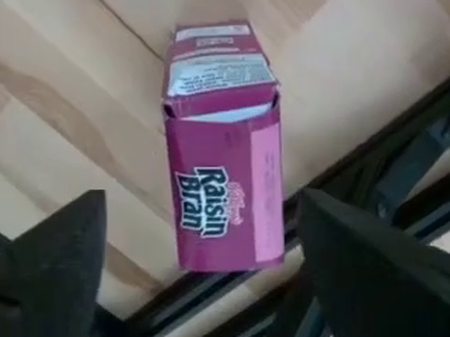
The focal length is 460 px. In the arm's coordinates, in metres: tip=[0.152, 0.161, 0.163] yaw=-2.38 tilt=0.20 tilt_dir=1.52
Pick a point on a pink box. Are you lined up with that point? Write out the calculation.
Pink box: pixel (223, 145)
Where the gripper would land: (222, 127)
Gap right in the image ≈ 0.001 m
Gap up in the image ≈ -0.006 m
Image right, in the arm's axes = (cos(yaw), sin(yaw)) = (cos(-2.38), sin(-2.38)) = (-0.724, -0.690)
Image up, in the arm's axes = (-sin(yaw), cos(yaw)) = (0.690, -0.724)
Move = gap right * image right + gap up * image up = 0.001 * (-0.724, -0.690) + (-0.006) * (0.690, -0.724) = (-0.005, 0.004) m
Target = tip + move = (0.152, 0.161) + (-0.005, 0.004) = (0.147, 0.165) m
Length of the move = sqrt((-0.005)^2 + 0.004^2) = 0.006 m
Lined up (within 0.02 m)? 0.006 < 0.02, so yes
